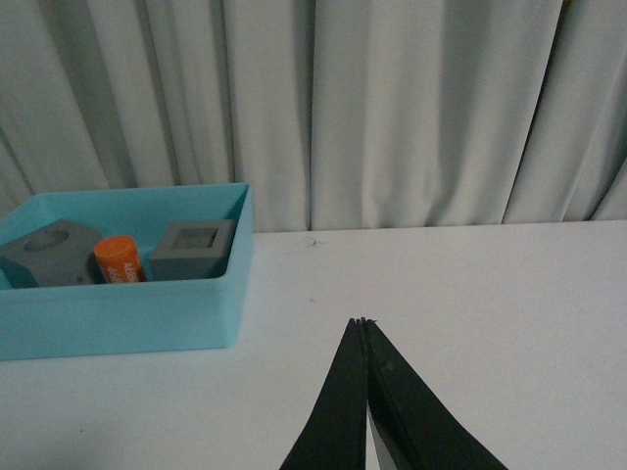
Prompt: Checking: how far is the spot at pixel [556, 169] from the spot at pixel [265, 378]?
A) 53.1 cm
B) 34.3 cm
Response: A)

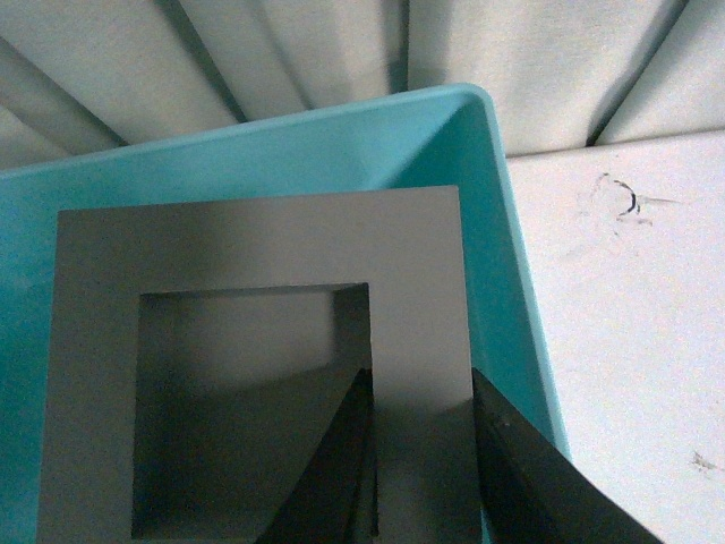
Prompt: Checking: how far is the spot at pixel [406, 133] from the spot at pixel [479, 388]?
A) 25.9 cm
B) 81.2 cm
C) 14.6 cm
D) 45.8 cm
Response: C)

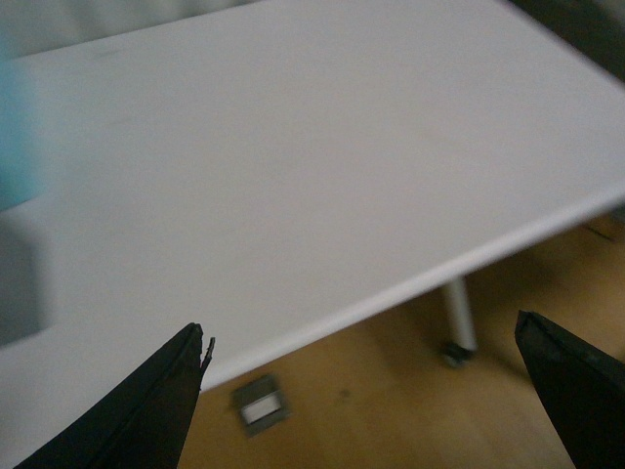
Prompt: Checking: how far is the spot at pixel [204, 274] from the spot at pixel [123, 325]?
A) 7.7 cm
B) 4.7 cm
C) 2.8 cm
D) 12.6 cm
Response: A)

